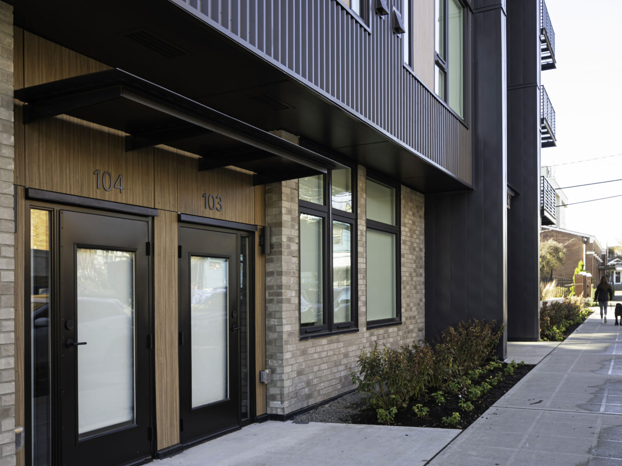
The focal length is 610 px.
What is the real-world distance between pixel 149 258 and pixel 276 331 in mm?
2234

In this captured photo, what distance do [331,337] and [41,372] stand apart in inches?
181

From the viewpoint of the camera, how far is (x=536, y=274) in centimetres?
1625

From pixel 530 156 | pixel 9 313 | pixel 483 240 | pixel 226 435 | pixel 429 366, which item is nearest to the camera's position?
pixel 9 313

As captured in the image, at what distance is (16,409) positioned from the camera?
463cm

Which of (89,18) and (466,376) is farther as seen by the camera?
(466,376)

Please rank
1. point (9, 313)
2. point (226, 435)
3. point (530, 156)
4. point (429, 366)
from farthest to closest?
1. point (530, 156)
2. point (429, 366)
3. point (226, 435)
4. point (9, 313)

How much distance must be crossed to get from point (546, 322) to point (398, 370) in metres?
11.1

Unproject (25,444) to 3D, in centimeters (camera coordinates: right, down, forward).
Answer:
(-214, 159, 469)

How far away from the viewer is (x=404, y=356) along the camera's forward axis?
28.4 feet

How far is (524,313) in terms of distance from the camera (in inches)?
653

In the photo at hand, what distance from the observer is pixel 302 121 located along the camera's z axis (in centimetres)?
738

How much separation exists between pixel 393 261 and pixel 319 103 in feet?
18.1

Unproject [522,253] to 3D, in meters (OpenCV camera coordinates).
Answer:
(5.80, 0.58, 16.60)

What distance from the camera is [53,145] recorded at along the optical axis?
511 centimetres

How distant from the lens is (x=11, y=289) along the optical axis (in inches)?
173

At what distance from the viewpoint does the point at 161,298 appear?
6.18 meters

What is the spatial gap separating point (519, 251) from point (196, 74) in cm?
1307

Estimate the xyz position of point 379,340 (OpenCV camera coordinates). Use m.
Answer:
(1.18, 1.85, 10.46)

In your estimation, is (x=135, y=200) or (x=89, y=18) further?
(x=135, y=200)

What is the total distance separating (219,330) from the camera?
23.4ft

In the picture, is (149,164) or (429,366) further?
(429,366)

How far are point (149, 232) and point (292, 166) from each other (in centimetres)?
200
